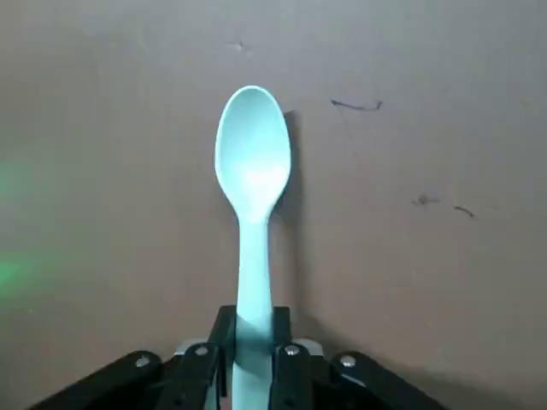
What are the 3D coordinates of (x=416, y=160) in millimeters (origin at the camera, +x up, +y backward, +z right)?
(18, -127, 55)

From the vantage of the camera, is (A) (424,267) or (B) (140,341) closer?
(A) (424,267)

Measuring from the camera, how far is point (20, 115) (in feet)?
0.823

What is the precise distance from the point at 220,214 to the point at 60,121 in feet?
0.477

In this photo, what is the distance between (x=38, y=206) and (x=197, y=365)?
237 mm

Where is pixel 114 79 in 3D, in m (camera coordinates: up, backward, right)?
(0.075, -0.196, -0.096)

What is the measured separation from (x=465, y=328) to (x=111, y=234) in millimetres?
213

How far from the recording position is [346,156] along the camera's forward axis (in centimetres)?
14.0

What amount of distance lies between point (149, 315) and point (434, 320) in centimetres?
17.6

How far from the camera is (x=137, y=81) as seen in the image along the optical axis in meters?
0.187

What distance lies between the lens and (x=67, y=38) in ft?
0.682

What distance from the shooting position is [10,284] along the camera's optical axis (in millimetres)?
316

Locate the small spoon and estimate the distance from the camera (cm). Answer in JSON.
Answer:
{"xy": [254, 163], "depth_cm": 15.0}

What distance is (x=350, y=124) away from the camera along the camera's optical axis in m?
0.136

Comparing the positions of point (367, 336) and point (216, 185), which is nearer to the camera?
point (367, 336)

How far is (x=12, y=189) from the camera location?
0.278 m

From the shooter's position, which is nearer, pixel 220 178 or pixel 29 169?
pixel 220 178

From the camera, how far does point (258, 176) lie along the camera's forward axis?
0.149 m
